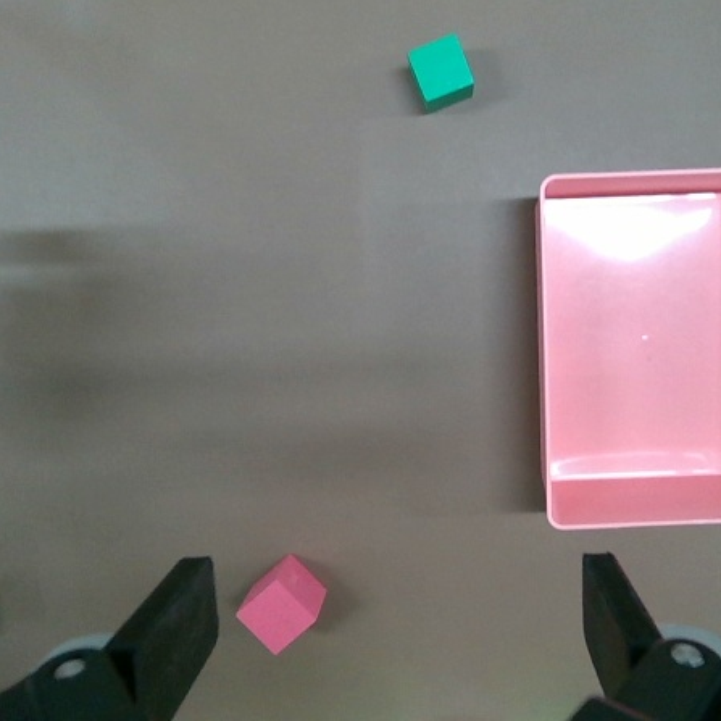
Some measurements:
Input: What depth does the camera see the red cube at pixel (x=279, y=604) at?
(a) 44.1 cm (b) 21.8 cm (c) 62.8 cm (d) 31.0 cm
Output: (c) 62.8 cm
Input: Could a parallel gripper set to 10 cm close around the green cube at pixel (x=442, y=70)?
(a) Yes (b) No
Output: (a) Yes
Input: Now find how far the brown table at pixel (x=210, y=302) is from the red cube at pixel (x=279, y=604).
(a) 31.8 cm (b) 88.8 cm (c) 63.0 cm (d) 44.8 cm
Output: (a) 31.8 cm
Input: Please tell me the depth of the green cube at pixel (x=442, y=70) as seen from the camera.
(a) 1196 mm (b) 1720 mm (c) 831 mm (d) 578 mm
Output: (d) 578 mm
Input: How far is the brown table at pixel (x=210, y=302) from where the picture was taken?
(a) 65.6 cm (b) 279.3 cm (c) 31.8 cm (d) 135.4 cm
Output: (a) 65.6 cm
